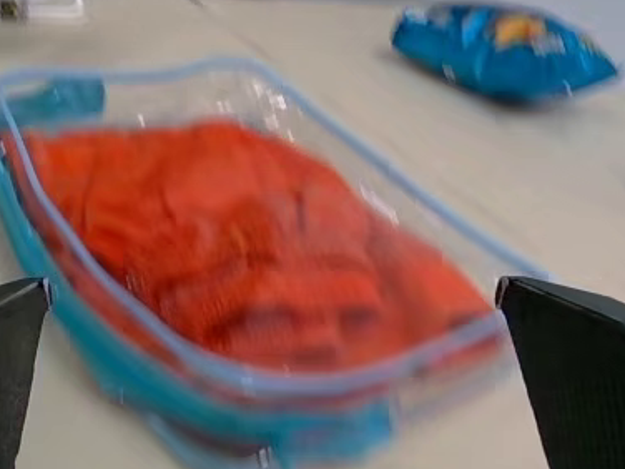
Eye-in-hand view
How far off is the pouch at column 80, row 113 from whoever took this picture? Give it in inches. Answer in JSON.
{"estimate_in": 13.5}
distance camera the spot at pixel column 379, row 399
Give it in inches. Answer in JSON.
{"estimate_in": 8.2}
Between the pouch at column 80, row 113 and the spot at pixel column 147, row 215, what's the distance? Give it in inches. Answer in JSON.
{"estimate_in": 4.3}
The spot at pixel column 158, row 148 or the spot at pixel column 597, row 373: which one is farther away from the camera? Answer in JSON.
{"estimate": "spot at pixel column 158, row 148"}
is the spot at pixel column 549, row 454 behind the spot at pixel column 147, row 215 depth-wise
Answer in JSON.
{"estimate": false}
